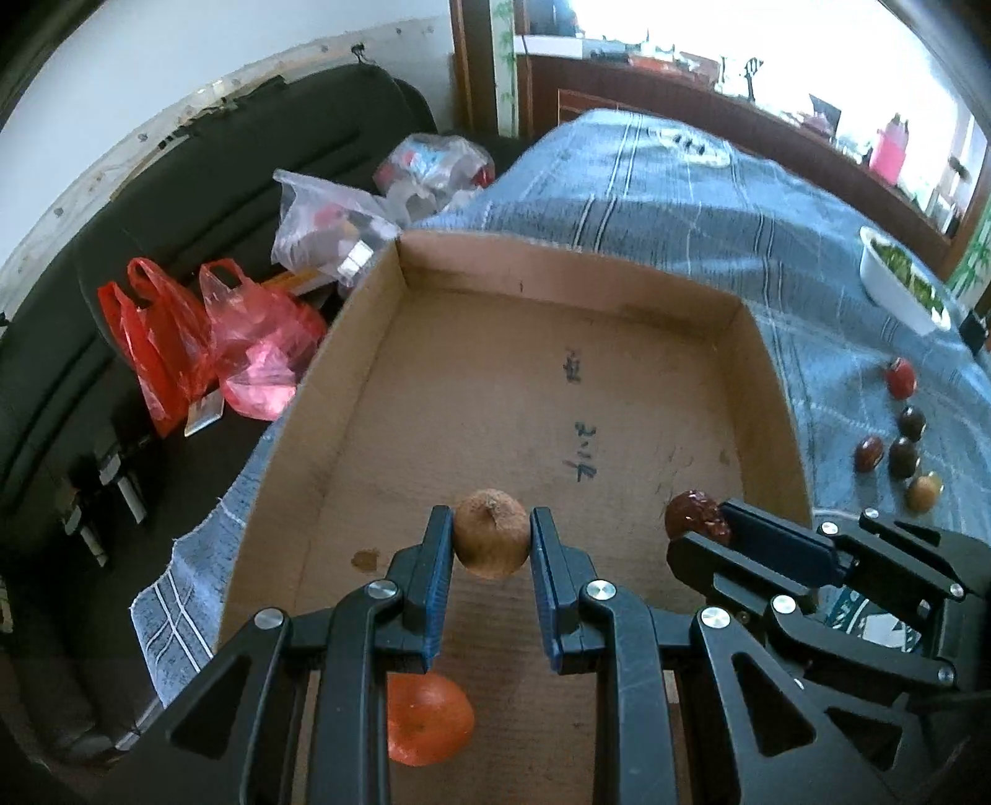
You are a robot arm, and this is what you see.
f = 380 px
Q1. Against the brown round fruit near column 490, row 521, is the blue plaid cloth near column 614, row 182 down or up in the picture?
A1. up

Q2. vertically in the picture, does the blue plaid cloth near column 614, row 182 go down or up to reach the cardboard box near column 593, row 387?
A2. down

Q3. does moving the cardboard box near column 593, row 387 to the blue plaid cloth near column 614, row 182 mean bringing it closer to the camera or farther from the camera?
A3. farther

